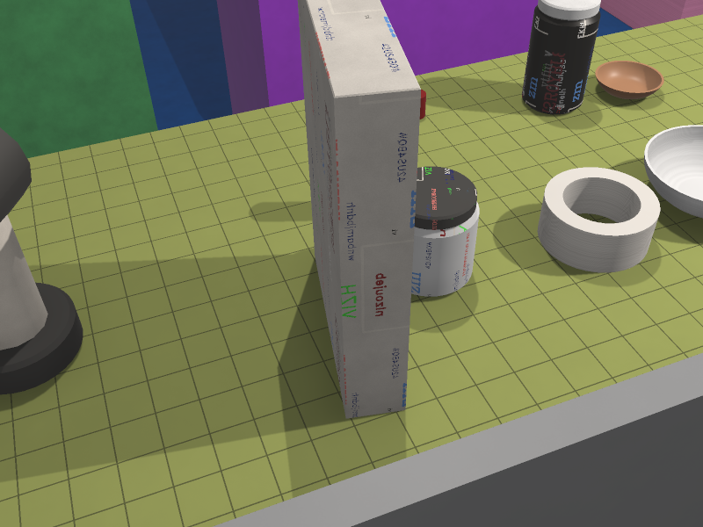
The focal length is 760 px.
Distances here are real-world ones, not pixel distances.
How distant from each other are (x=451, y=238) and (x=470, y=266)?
6.2cm

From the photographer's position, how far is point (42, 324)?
26.16 inches

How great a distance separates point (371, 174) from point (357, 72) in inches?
2.42

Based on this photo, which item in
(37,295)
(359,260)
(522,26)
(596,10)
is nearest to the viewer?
(359,260)

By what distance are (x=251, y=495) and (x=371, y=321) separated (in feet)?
0.535

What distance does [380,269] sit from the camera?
20.59 inches

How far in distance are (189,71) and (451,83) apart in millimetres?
2000

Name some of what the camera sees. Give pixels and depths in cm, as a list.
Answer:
- jar (443, 231): 67.8 cm
- bowl (628, 79): 102.9 cm

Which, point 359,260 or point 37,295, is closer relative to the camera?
point 359,260

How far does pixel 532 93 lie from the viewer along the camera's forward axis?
3.173ft

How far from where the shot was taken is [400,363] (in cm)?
59.3

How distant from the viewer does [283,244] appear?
2.611ft

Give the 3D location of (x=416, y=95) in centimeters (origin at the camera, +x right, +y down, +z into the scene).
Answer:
(3.7, -9.6, 43.6)

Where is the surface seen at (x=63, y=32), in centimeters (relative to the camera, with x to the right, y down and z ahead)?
(-71.1, -57.0, 188.4)

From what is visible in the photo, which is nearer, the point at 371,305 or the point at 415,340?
the point at 371,305

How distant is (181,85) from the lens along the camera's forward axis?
108.72 inches

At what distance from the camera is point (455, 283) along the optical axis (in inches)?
28.49

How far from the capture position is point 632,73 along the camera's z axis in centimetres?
103.0
